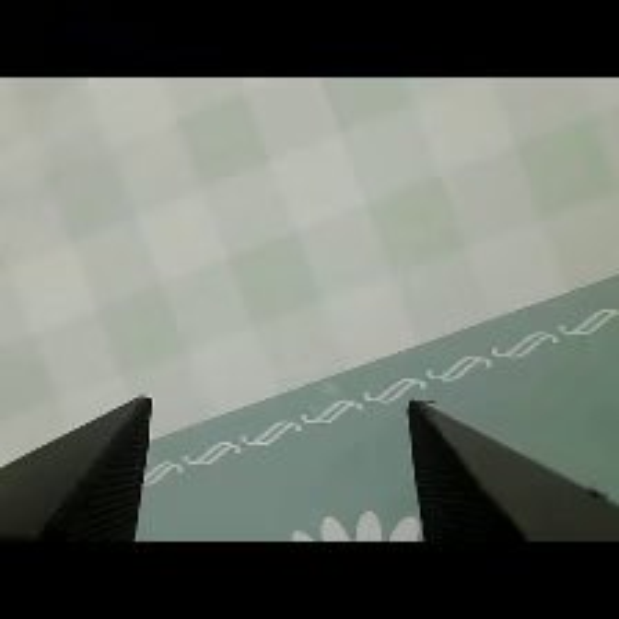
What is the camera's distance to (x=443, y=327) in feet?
1.127

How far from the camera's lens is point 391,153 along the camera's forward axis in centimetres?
33.9

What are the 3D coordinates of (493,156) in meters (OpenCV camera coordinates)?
(0.103, -0.083, 0.334)

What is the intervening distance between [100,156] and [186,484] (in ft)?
0.606

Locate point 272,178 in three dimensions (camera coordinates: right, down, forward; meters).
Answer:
(-0.009, -0.074, 0.347)

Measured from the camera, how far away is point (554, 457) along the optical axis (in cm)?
34.2

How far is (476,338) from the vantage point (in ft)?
1.122

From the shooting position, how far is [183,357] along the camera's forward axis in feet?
1.181

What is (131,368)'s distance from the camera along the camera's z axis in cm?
36.4

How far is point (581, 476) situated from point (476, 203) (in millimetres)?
151

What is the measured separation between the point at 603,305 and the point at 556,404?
0.055 m

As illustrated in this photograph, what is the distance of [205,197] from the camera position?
0.352 m

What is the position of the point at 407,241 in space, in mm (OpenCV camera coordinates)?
(61, -40, 342)

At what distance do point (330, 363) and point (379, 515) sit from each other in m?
0.085

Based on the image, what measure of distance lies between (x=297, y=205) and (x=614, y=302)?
16.8 centimetres

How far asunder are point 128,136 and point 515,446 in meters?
0.260

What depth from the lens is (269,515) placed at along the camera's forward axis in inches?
14.19

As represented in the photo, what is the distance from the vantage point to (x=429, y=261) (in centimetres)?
34.2
